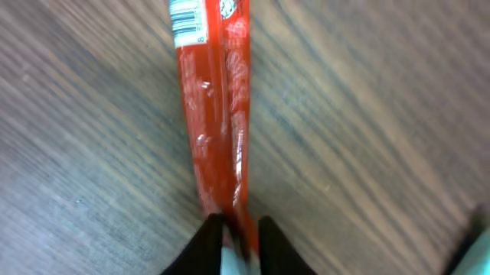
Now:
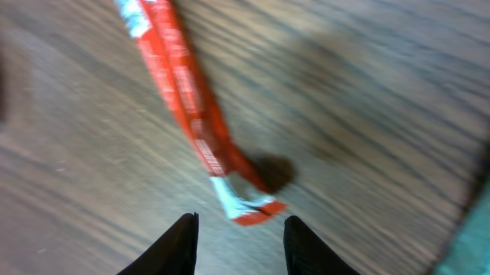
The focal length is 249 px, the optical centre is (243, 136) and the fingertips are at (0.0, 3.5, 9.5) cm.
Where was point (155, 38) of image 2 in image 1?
[207, 59]
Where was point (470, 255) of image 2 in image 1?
out of view
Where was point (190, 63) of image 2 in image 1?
[247, 107]
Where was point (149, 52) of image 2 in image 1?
[189, 69]
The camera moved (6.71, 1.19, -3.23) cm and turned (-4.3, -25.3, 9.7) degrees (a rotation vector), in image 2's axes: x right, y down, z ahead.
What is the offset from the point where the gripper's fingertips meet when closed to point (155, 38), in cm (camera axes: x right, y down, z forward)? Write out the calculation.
Match in image 1: (207, 59)
Lens distortion: small
Without the rotation = (207, 59) rotated by (4.3, 25.3, -9.7) degrees = (304, 34)
Disparity in x = 304 - 155 = 149 px
Pixels from centre = 304 - 243 = 61 px
Depth = (focal length × move right - pixels from centre × move ahead) / disparity = (249 × 6.71 - 61 × (-3.23)) / 149 = (1670.79 - (-197.03)) / 149 = 1867.82 / 149 = 12.5 cm
Right of the camera = (x - centre x) × depth / focal length = (155 - 243) × 12.5 / 249 = -4.4 cm
Down from the camera = (y - centre y) × depth / focal length = (38 - 136) × 12.5 / 249 = -4.9 cm
Offset = (right, down, depth) - fingertips = (-4.4, -4.9, 12.5) - (0.0, 3.5, 9.5) = (-4.4, -8.4, 3.0) cm
Between the fingers? no
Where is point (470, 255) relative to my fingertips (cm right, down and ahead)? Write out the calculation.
Match in image 1: out of view, so can't triangulate
Depth ≈ 10.4 cm
Right of the camera = (x - centre x) × depth / focal length = (470 - 243) × 10.4 / 249 = 9.5 cm
Down from the camera = (y - centre y) × depth / focal length = (255 - 136) × 10.4 / 249 = 5.0 cm
Offset = (right, down, depth) - fingertips = (9.5, 5.0, 10.4) - (0.0, 3.5, 9.5) = (9.5, 1.5, 0.9) cm
Between the fingers? no
